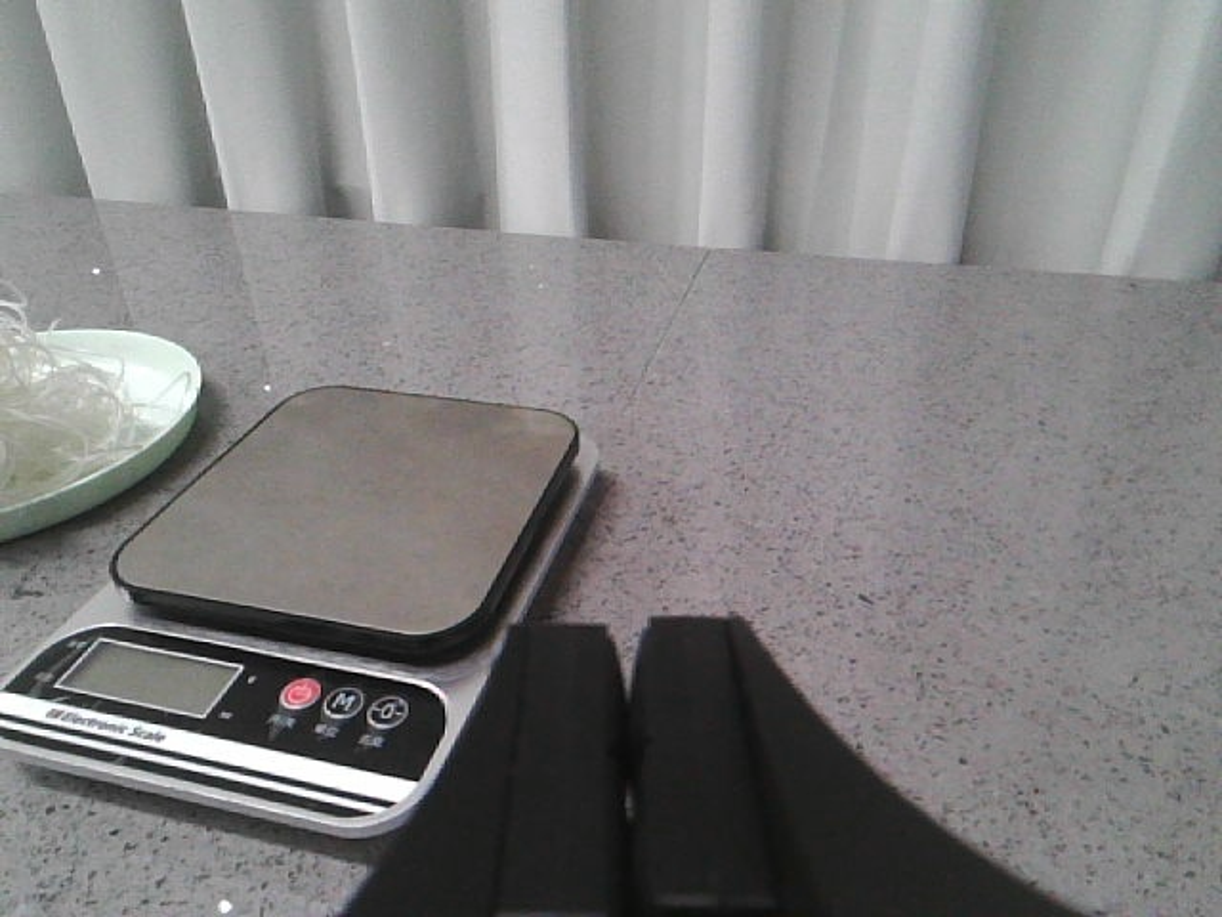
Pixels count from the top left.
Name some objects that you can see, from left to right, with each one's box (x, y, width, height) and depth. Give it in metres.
- white curtain: [0, 0, 1222, 279]; 0.622 m
- digital kitchen scale: [0, 388, 598, 449]; 0.305 m
- pale green plate: [0, 329, 202, 214]; 0.505 m
- white rice noodles: [0, 281, 151, 227]; 0.405 m

